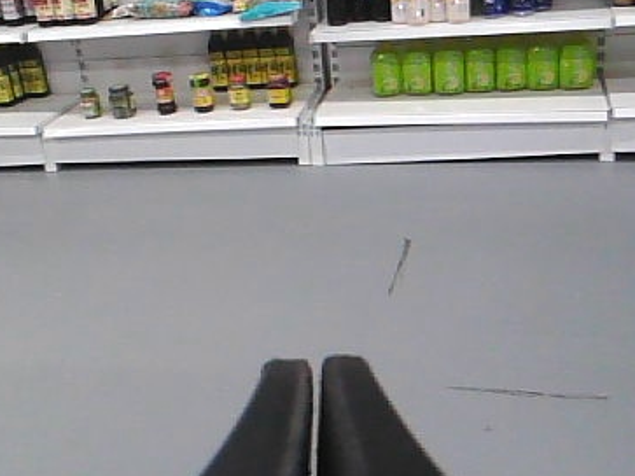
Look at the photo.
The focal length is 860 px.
I'd like the distance from the camera to pixel (x=595, y=293).
a. 4.08 m
b. 1.90 m
c. 2.78 m
d. 5.98 m
b
What's the length of the vector from pixel (x=9, y=111) to pixel (x=595, y=293)?
a. 2.15 m
b. 10.42 m
c. 6.16 m
d. 3.64 m
a
Does the camera see pixel (x=167, y=384) from a shorter distance than pixel (x=9, y=111)?
a. No
b. Yes
b
please estimate depth for pixel (x=586, y=147)
a. 4.36 m
b. 1.48 m
c. 0.87 m
d. 2.54 m
d
Camera-to-pixel (x=560, y=469) range?
a. 0.89 m
b. 2.26 m
c. 1.42 m
c
